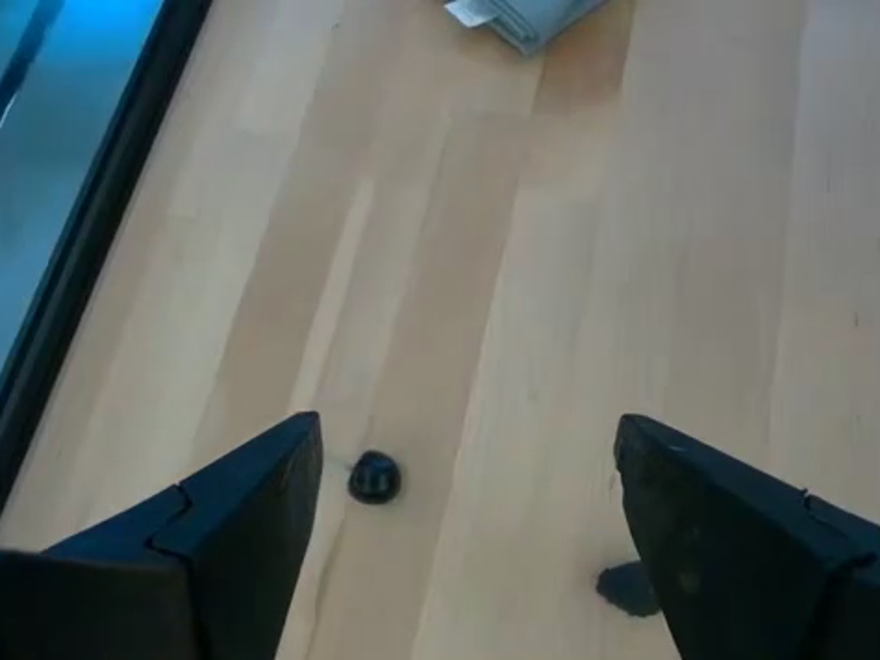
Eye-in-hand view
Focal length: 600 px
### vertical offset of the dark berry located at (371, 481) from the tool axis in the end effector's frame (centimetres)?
down by 10.6

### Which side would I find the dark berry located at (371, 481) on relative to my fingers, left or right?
left

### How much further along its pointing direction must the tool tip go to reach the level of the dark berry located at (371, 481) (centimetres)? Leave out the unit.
15.1

